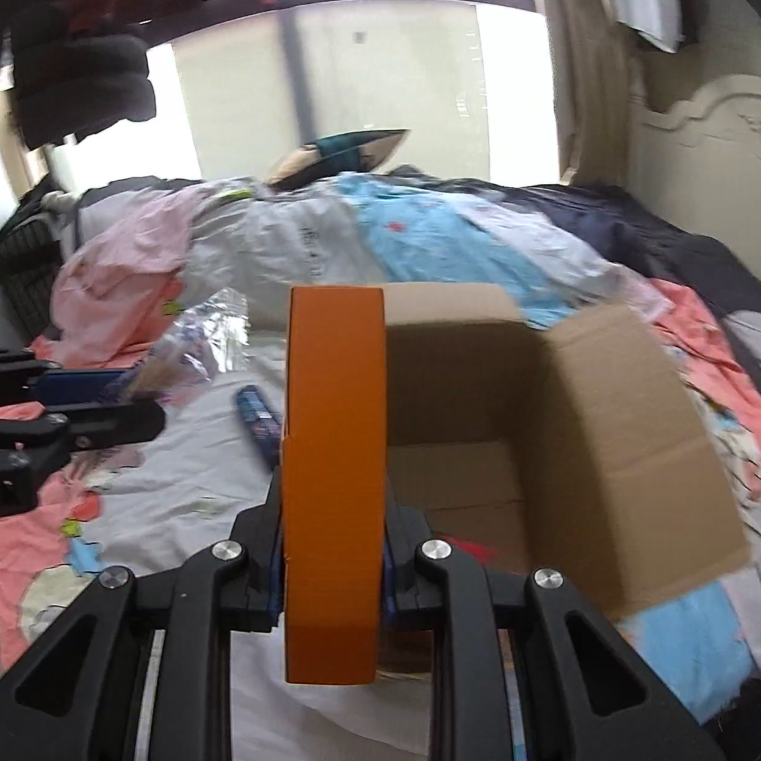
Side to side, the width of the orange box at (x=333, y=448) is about 2.2 cm.
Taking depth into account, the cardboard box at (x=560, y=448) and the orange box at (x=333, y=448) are 24.7 cm apart.
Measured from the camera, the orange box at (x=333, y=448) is 7.9 cm away.
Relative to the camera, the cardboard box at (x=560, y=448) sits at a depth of 24.8 cm.
